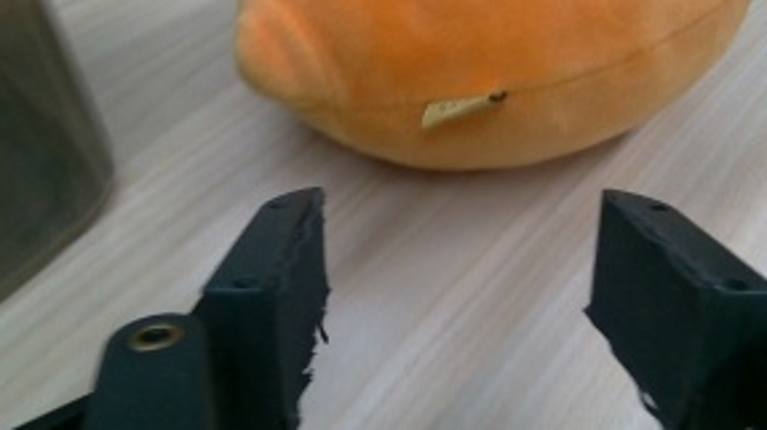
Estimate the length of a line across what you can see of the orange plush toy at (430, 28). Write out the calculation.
Physical size ≈ 12.6 cm
Opposite edges: (239, 28), (738, 28)
Size in the image = 738 - 239 = 499 px
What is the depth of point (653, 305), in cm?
8.2
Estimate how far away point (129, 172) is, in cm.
18.5
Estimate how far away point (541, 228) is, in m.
0.17
